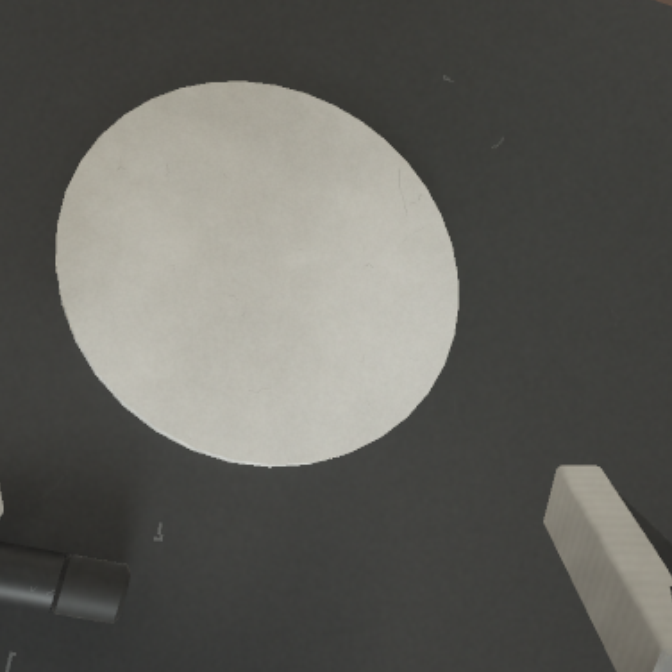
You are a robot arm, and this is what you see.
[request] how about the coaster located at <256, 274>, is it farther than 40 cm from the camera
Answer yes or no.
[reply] No.
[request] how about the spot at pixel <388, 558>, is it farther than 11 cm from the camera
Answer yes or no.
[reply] Yes.
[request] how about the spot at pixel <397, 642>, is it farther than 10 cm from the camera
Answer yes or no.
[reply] Yes.
